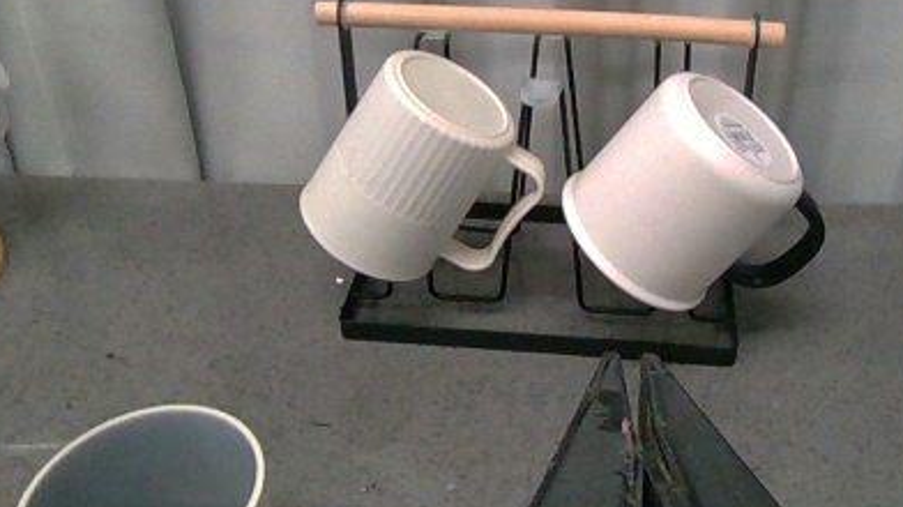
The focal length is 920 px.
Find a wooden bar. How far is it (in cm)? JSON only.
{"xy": [362, 14], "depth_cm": 49.7}
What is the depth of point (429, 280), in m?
0.545
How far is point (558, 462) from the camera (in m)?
0.081
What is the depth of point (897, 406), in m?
0.483
